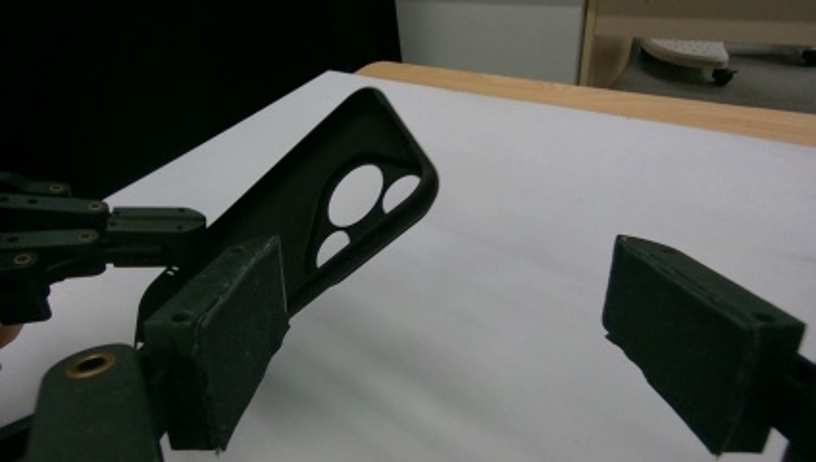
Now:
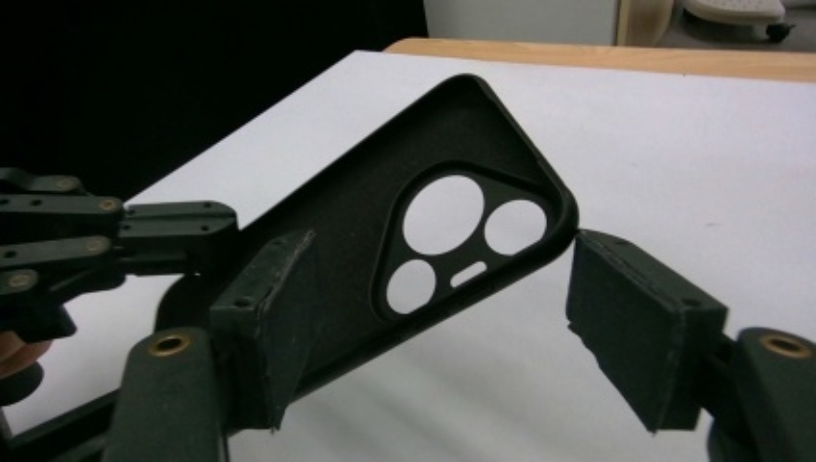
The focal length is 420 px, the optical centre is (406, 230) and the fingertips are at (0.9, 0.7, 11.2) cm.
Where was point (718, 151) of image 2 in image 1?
[653, 191]
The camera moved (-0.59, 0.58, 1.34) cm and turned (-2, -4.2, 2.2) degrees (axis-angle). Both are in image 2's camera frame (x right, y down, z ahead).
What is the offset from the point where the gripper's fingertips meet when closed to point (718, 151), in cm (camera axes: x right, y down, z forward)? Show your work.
In image 1: (653, 191)
Lens distortion: small, but the shift is too small to rely on once the turn is undone
Depth ≈ 27.9 cm
Right of the camera ≈ 21.0 cm
Down from the camera ≈ -5.3 cm
From the fingertips = (right, down, depth) − fingertips = (21.0, -5.3, 27.9) − (0.9, 0.7, 11.2) = (20.1, -6.0, 16.7) cm
Would closing now pinch that exact spot? no
